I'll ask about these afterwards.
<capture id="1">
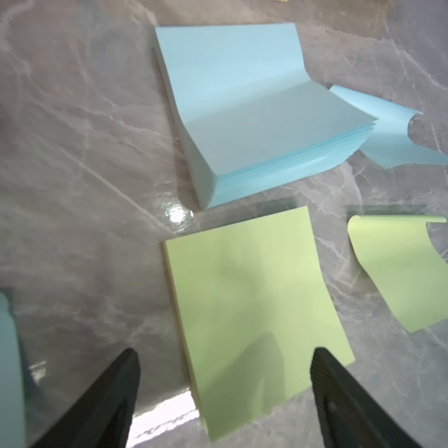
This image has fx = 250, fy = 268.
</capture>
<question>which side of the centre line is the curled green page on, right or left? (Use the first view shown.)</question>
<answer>right</answer>
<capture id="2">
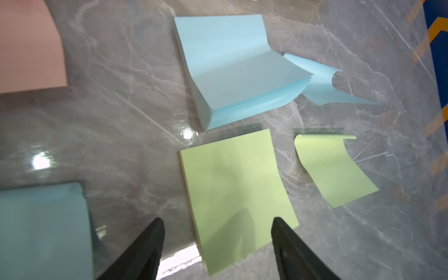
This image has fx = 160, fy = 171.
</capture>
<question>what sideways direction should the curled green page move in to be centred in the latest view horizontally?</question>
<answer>left</answer>
